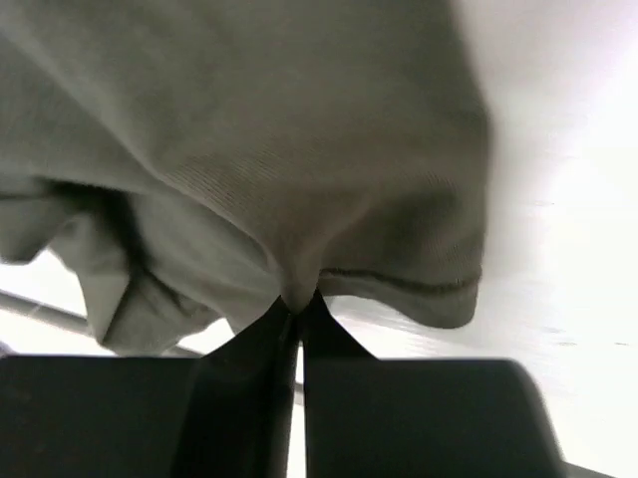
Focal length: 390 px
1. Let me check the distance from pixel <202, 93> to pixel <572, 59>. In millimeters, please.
83 mm
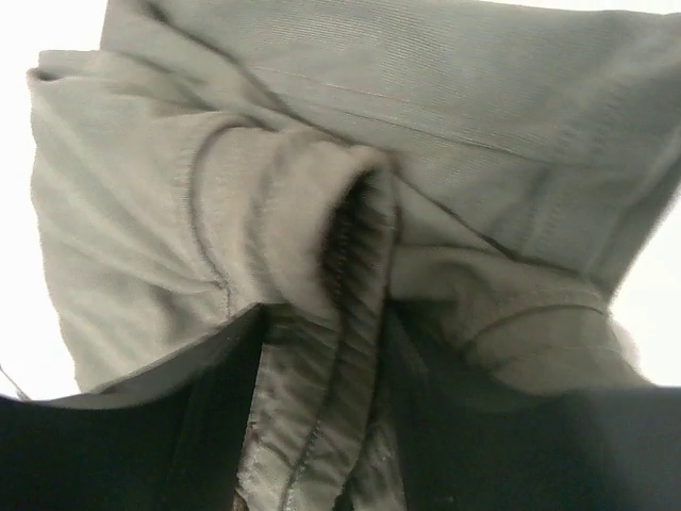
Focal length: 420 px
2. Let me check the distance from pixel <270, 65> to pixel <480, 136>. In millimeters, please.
70 mm
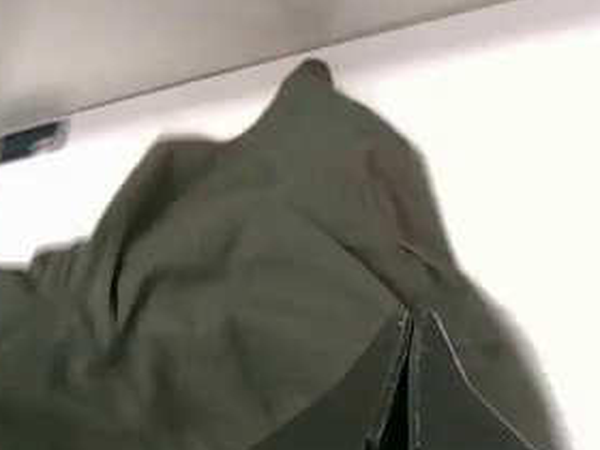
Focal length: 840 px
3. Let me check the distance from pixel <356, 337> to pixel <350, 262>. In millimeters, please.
55 mm
